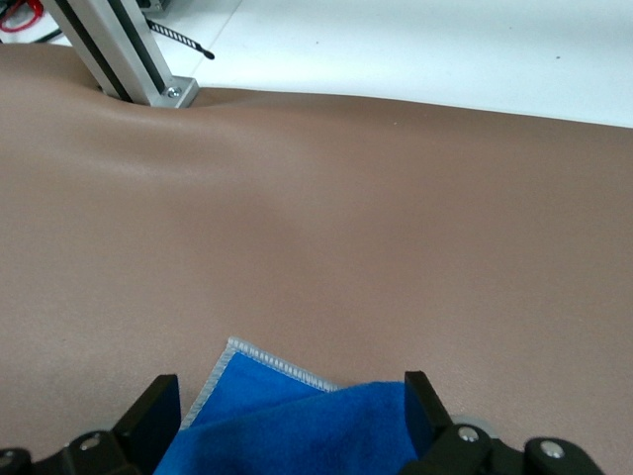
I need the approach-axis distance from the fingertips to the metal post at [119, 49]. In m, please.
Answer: Still 0.113m.
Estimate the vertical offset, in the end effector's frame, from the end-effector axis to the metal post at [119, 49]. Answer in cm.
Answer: It's 17.5cm up in the gripper's frame.
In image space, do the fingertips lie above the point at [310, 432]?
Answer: Yes.
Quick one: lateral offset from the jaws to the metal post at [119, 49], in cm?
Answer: Maybe 12.3cm to the left.
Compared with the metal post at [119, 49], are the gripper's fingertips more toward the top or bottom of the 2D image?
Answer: The gripper's fingertips are nearer the bottom of the 2D image than the metal post at [119, 49].
